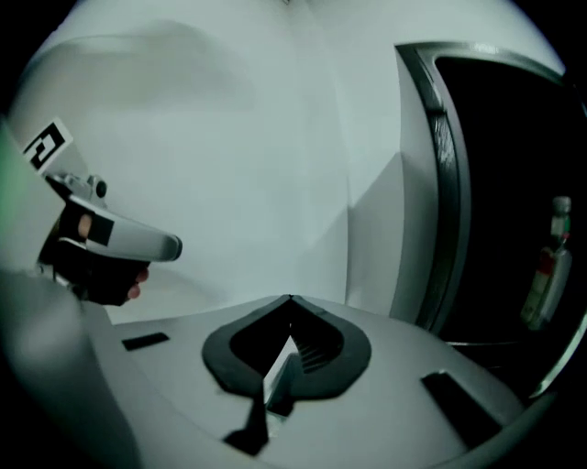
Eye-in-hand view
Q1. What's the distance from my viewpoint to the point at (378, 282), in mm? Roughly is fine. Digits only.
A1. 441

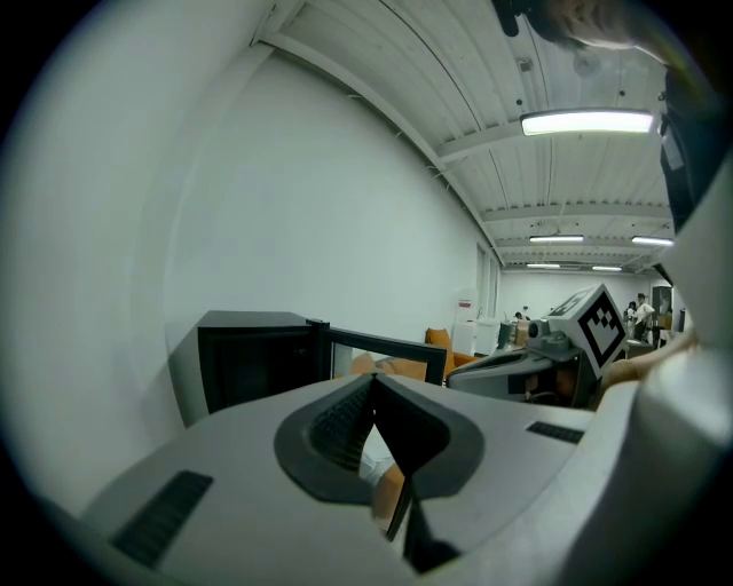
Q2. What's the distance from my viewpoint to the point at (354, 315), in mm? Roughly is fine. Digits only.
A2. 1128

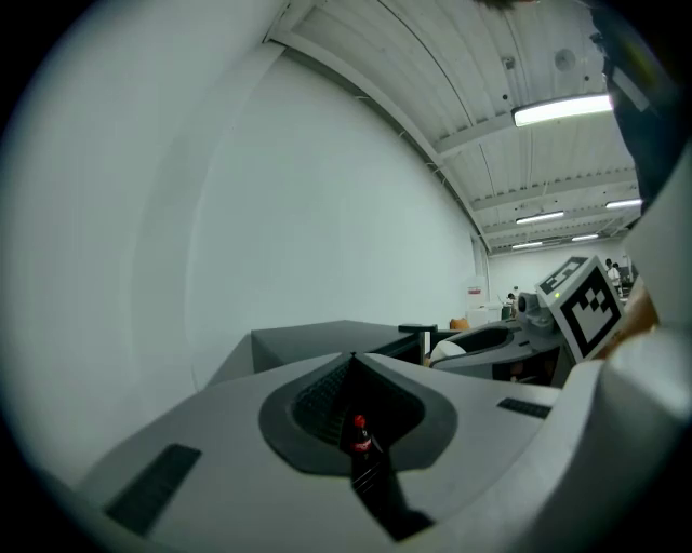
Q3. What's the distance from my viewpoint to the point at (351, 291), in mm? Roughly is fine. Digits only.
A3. 728

